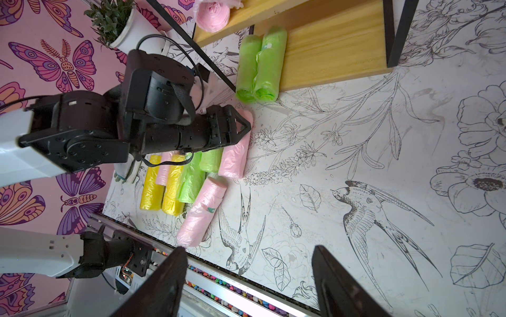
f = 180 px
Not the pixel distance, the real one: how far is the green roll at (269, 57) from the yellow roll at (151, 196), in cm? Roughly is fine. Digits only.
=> 43
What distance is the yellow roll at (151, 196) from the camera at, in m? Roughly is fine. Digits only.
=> 0.47
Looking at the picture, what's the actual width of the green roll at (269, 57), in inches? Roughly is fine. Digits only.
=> 2
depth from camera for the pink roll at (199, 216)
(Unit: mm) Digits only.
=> 366
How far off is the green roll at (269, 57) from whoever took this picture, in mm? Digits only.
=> 353
